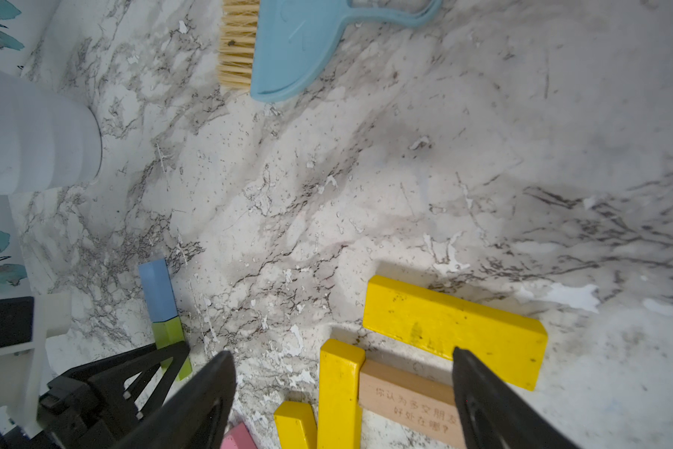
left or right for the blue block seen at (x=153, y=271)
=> I'm going with left.
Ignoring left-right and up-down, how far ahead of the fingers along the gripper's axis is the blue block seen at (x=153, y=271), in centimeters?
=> Approximately 15cm.
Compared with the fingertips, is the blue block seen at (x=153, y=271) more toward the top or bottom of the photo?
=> The blue block seen at (x=153, y=271) is nearer the top of the photo than the fingertips.
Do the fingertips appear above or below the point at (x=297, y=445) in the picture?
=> The fingertips appear above the point at (x=297, y=445) in the picture.
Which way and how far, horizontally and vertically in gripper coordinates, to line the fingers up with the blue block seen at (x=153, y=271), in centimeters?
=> It's 19cm left and 7cm down.
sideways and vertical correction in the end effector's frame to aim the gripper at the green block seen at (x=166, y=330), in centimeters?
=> Move the gripper 18cm left and 12cm down.
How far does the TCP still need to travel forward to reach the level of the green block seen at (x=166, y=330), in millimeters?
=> 125mm.
